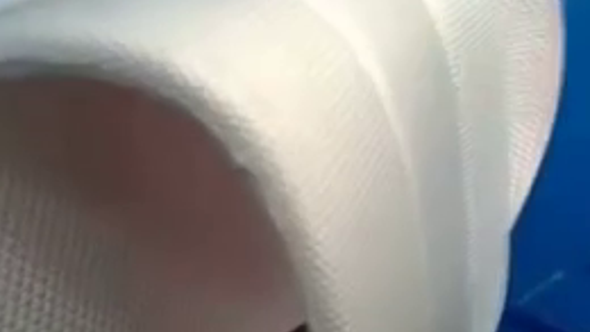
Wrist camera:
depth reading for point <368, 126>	85 mm.
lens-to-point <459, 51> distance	109 mm.
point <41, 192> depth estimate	106 mm.
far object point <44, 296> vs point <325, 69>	Point <44, 296>.
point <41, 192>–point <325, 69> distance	46 mm.
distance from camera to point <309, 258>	74 mm.
